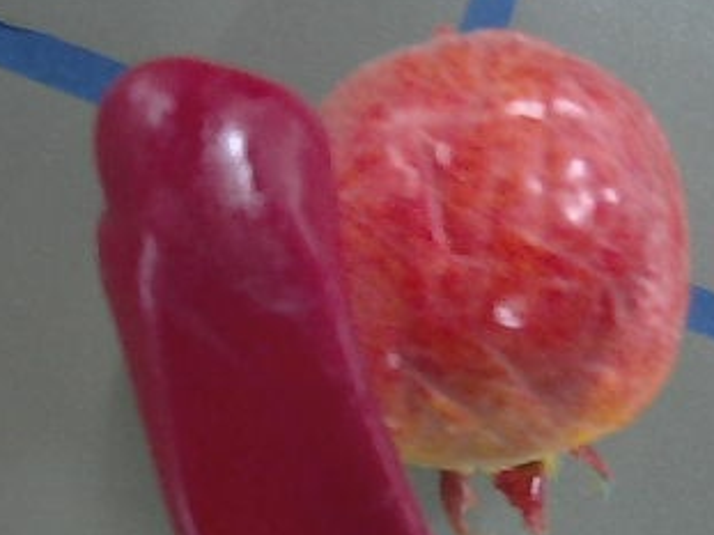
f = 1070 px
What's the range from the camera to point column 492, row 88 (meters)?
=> Seen from the camera, point column 492, row 88 lies at a depth of 0.173 m.
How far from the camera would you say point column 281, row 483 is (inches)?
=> From the viewpoint of this photo, point column 281, row 483 is 5.9 in away.
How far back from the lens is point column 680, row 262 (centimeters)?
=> Point column 680, row 262 has a depth from the camera of 18.5 cm.
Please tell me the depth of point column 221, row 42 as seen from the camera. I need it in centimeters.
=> Point column 221, row 42 is at a depth of 22.9 cm.
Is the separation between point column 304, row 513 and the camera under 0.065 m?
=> No.
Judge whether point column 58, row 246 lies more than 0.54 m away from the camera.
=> No.
